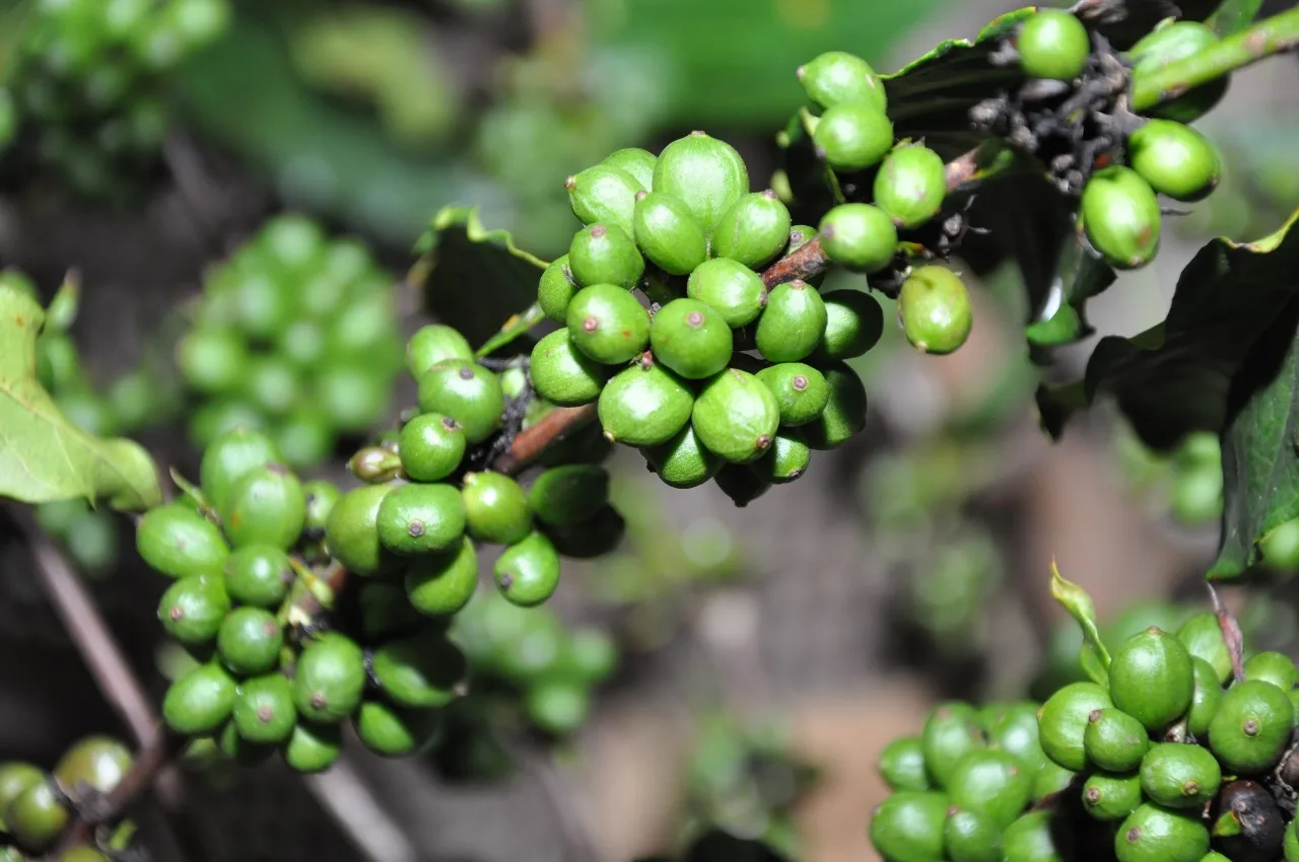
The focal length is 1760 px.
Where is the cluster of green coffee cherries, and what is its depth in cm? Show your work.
Position in the image: (698, 324)
Endpoints: (585, 171), (803, 472)
Size in the image = √((803 - 585)² + (472 - 171)²) = 372 px
Actual size ≈ 5.2 cm
Distance from the camera = focal length × actual size / size in the image = 1760 × 5.2 / 372 = 24.6 cm
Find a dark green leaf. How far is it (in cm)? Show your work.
Position in the image: (477, 276)
Endpoints: (434, 216), (519, 335)
Size in the image = √((519 - 434)² + (335 - 216)²) = 146 px
Actual size ≈ 2.6 cm
Distance from the camera = focal length × actual size / size in the image = 1760 × 2.6 / 146 = 31.3 cm
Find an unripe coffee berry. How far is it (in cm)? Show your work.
Position in the image: (608, 324)
Endpoints: (573, 297), (643, 349)
Size in the image = √((643 - 573)² + (349 - 297)²) = 87 px
Actual size ≈ 1.2 cm
Distance from the camera = focal length × actual size / size in the image = 1760 × 1.2 / 87 = 24.3 cm
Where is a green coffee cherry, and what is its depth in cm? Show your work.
Position in the image: (1153, 677)
Endpoints: (1145, 631), (1160, 730)
Size in the image = √((1160 - 1145)² + (730 - 631)²) = 100 px
Actual size ≈ 1.4 cm
Distance from the camera = focal length × actual size / size in the image = 1760 × 1.4 / 100 = 24.6 cm
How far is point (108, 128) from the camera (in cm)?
41.4
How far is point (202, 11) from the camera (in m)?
0.397
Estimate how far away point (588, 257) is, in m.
0.244
